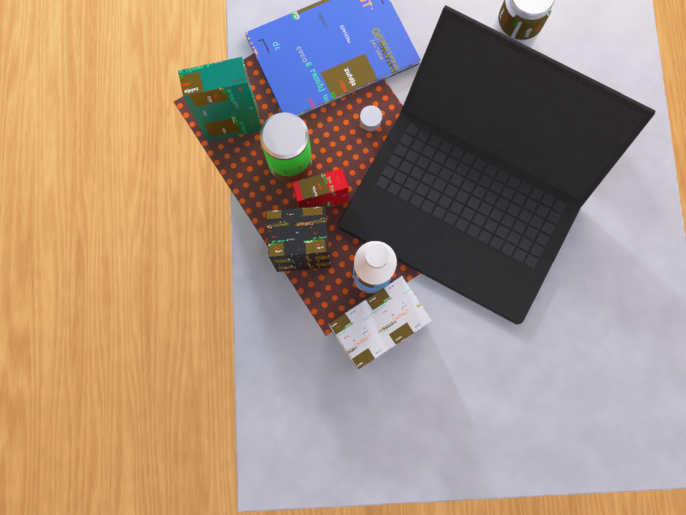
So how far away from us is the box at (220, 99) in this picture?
94.5 centimetres
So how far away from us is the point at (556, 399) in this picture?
101.5 centimetres
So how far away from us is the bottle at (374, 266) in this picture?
88.7 centimetres
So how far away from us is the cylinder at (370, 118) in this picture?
106.7 centimetres
